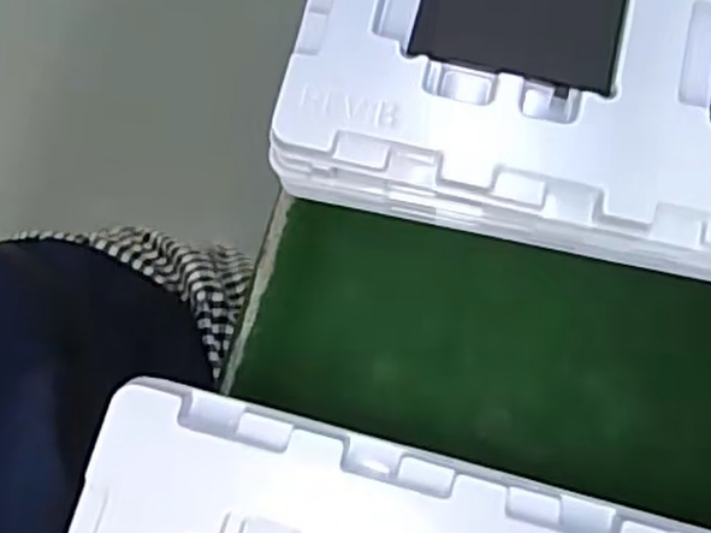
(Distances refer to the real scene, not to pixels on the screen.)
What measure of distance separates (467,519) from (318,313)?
0.10m

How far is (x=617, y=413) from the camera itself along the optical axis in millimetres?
354

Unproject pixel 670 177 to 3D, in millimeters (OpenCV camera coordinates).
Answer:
(118, -33, 316)

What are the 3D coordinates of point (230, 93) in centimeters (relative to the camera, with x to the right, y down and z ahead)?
(-12.1, -16.8, 84.3)

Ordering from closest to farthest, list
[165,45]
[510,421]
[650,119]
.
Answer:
[650,119] → [510,421] → [165,45]

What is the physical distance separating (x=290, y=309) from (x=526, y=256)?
0.10m

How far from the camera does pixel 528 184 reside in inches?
12.73

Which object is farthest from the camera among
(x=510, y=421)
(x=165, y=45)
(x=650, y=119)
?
(x=165, y=45)

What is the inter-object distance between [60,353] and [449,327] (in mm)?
159

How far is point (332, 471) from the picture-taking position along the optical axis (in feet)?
1.06

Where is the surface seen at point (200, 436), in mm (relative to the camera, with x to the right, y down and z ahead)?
(-56, 61, 330)

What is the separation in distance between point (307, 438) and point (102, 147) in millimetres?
617

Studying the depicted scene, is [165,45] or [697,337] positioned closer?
[697,337]

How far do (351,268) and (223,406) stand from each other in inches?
3.03

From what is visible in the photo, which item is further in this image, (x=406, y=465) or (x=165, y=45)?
(x=165, y=45)

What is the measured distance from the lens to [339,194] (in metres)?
0.36

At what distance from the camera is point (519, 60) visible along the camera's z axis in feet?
1.08

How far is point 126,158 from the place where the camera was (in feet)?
2.88

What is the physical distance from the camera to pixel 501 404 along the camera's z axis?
0.36m

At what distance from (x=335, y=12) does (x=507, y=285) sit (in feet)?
0.44

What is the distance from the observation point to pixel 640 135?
12.67 inches

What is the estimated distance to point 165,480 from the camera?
32.8cm

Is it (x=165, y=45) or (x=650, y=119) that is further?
(x=165, y=45)
